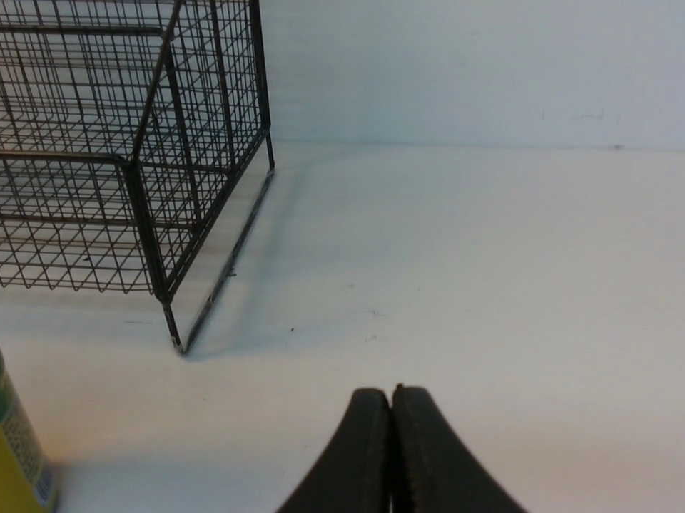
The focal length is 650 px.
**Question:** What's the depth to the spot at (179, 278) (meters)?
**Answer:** 0.360m

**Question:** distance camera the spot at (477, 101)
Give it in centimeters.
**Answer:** 56.2cm

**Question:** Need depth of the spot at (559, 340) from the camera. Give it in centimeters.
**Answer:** 37.2cm

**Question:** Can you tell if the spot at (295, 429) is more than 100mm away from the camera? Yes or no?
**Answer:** yes

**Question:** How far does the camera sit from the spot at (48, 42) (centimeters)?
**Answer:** 56.6cm

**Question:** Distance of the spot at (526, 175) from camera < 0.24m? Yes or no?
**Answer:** no

